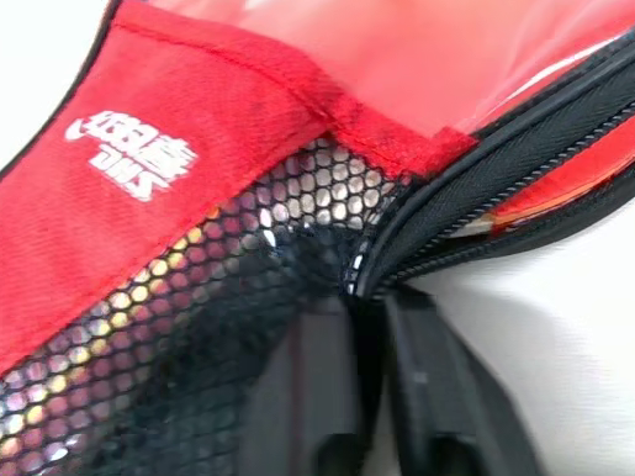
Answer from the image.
### So how far away from us is the surface at [43, 295] in this picture?
1) 0.148 m
2) 0.085 m
3) 0.260 m
2

### I'd like the distance from the camera to the surface at [516, 324].
1) 0.173 m
2) 0.098 m
2

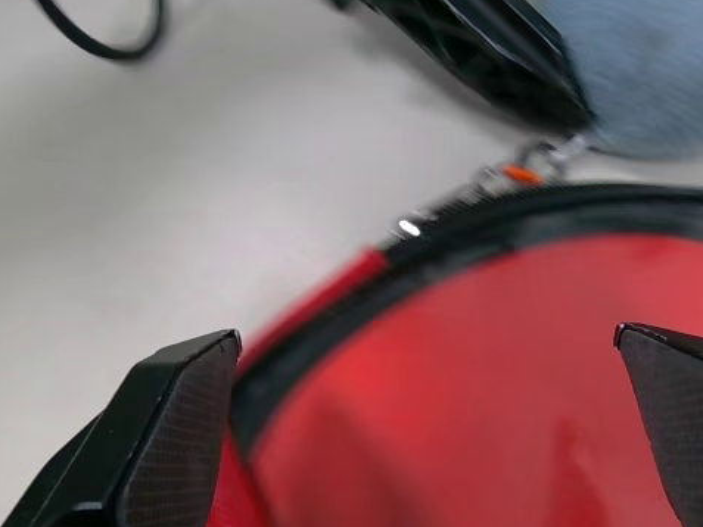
### So how far away from us is the surface at [134, 371] in this picture?
1) 0.075 m
2) 0.150 m
1

### I'd like the distance from the camera to the surface at [128, 524].
1) 0.029 m
2) 0.060 m
3) 0.126 m
4) 0.262 m
2

